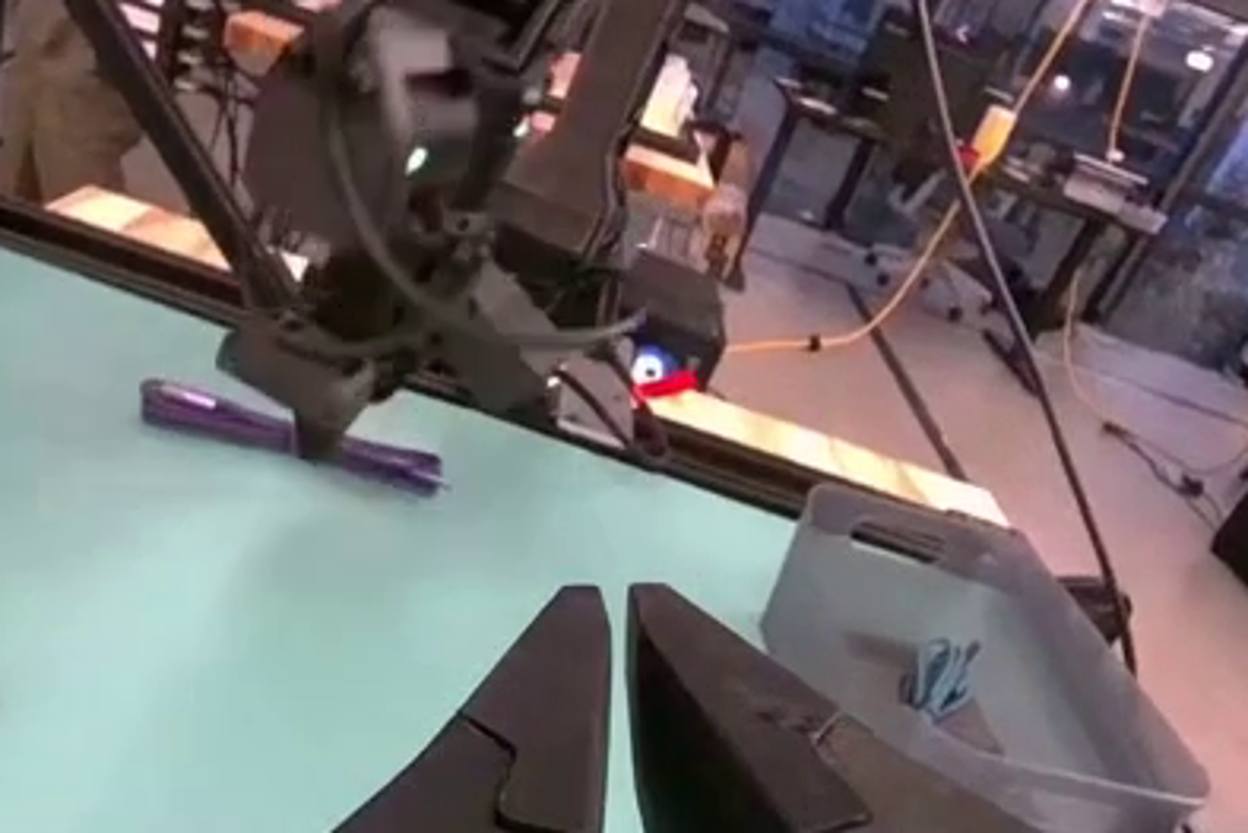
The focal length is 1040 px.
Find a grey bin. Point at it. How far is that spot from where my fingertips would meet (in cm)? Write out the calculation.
Where the fingertips would meet: at (636, 645), depth ≈ 10.9 cm
Grey bin: at (901, 578), depth ≈ 57.5 cm
Ahead = object depth - fingertip depth = 57.5 - 10.9 = 46.6 cm
Right of the fingertips ≈ 19.3 cm
Down from the fingertips ≈ 4.2 cm
Straight-line distance = √(ahead² + right² + down²) = √(46.6² + 19.3² + 4.2²) = 50.6 cm
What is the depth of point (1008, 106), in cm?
368.6
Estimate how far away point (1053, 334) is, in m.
4.579
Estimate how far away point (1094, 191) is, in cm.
380.9
